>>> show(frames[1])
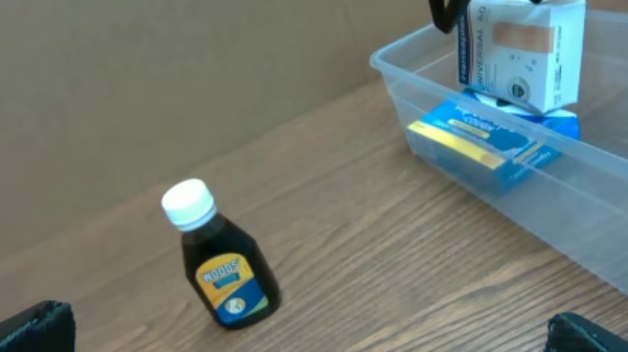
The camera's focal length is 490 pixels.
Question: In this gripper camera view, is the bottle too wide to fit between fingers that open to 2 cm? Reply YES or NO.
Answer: YES

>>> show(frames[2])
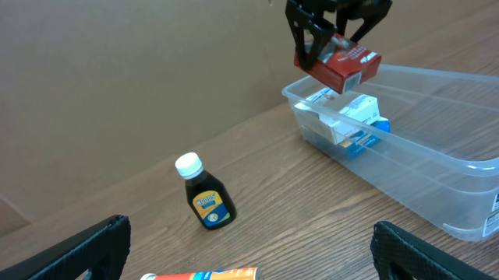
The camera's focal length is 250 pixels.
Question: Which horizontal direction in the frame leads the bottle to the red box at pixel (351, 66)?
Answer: right

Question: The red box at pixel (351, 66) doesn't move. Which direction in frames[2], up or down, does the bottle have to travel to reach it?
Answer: up

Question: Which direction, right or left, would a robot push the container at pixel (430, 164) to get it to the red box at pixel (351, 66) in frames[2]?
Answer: left

